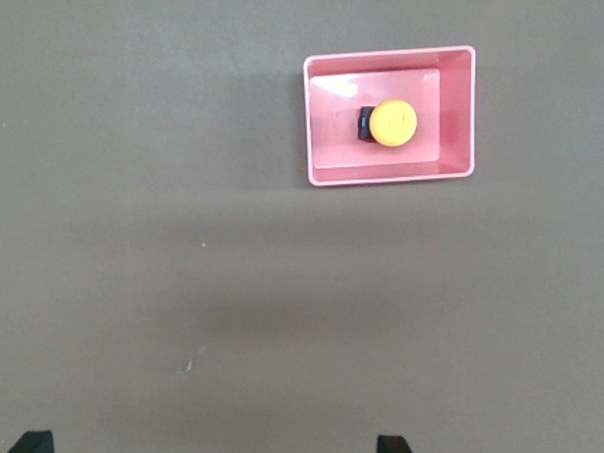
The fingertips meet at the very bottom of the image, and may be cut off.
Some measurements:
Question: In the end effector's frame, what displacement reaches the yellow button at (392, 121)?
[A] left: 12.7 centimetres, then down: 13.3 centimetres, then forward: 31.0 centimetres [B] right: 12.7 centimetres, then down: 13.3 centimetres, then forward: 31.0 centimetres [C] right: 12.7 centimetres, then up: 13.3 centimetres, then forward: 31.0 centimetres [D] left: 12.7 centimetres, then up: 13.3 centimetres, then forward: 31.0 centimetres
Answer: C

